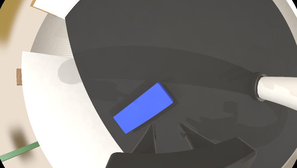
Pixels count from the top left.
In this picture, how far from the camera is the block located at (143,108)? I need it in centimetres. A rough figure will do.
Around 25 centimetres

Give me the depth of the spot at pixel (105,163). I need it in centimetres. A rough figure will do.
Around 50 centimetres

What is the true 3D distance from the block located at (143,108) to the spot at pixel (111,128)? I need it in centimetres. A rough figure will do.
Around 16 centimetres

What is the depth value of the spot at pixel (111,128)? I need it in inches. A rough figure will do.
Around 12 inches

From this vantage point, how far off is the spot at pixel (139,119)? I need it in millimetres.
Around 255 millimetres

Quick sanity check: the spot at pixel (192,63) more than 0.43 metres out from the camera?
Nope

